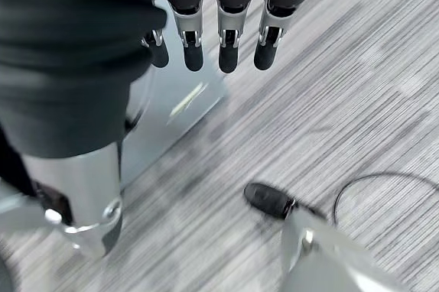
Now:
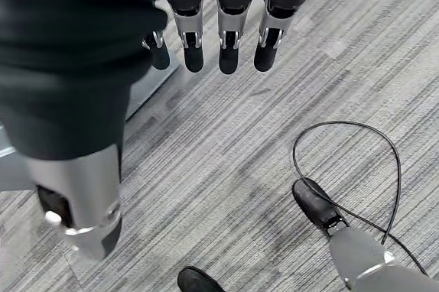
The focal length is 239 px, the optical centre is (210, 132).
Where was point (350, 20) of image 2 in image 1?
[427, 53]
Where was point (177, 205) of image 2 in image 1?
[220, 257]
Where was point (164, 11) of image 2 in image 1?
on the gripper
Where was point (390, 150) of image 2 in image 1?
out of view
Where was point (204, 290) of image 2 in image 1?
out of view
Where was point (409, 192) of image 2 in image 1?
out of view
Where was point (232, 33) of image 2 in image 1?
on the gripper
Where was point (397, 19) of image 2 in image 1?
out of view
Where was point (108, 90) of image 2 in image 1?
on the gripper
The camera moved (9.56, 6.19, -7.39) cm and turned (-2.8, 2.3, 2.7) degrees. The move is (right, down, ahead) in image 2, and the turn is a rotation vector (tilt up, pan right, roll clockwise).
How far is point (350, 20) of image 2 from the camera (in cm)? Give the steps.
In image 1: (427, 53)
Lens distortion: small
Corrected for the turn = (427, 53) rotated by (2.8, -2.3, -2.7) degrees = (410, 33)
Parallax in x = 410 - 350 = 60 px
Pixels from centre = 410 - 210 = 200 px
Depth = (focal length * move right - pixels from centre * move ahead) / parallax = (239 * 9.56 - 200 * (-7.39)) / 60 = (2284.84 - (-1478)) / 60 = 3762.84 / 60 = 62.7 cm
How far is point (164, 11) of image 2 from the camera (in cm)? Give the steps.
In image 1: it moves with the camera, so can't triangulate
Depth by eye ≈ 7.2 cm
